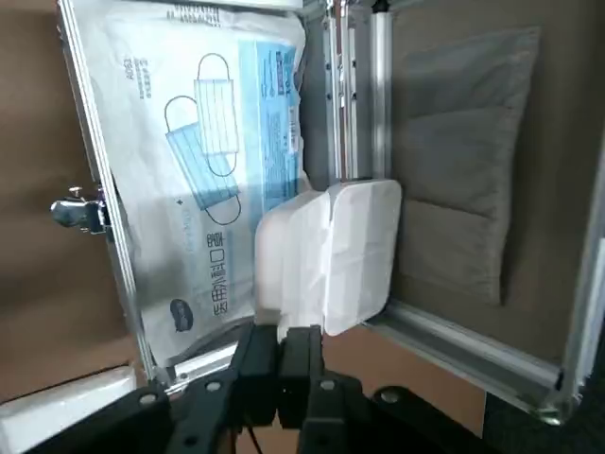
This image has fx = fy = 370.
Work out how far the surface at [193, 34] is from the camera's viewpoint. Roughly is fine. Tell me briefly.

22 centimetres from the camera.

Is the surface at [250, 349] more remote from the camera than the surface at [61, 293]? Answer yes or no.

No

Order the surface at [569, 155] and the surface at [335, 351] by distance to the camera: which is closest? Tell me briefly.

Going with the surface at [569, 155].

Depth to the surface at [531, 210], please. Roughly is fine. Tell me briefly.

It's roughly 20 centimetres from the lens.

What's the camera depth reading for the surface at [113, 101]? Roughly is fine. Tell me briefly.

About 21 centimetres from the camera.

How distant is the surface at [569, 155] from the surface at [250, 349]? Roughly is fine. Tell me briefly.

Roughly 18 centimetres in a straight line.

